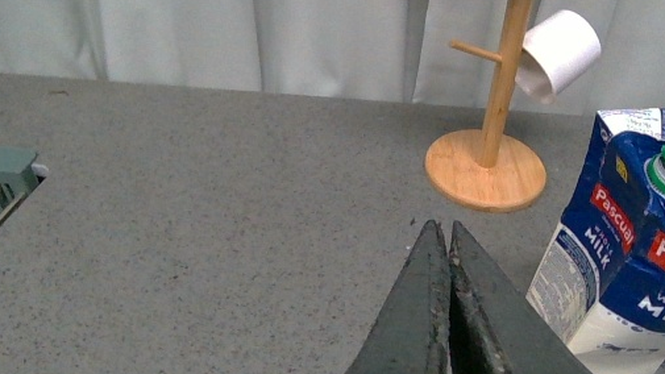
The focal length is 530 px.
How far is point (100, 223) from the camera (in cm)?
47.8
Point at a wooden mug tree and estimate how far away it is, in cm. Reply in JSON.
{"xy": [483, 169], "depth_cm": 56.1}
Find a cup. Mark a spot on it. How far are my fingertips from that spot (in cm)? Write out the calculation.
Where the fingertips would meet: at (441, 239), depth ≈ 10.2 cm
Cup: at (562, 46), depth ≈ 48.4 cm
Ahead = object depth - fingertip depth = 48.4 - 10.2 = 38.2 cm
Right of the fingertips ≈ 15.1 cm
Down from the fingertips ≈ -10.8 cm
Total distance = sqrt(ahead^2 + right^2 + down^2) = sqrt(38.2^2 + 15.1^2 + (-10.8)^2) = 42.5 cm
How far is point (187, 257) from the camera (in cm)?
45.1
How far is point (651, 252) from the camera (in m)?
0.27
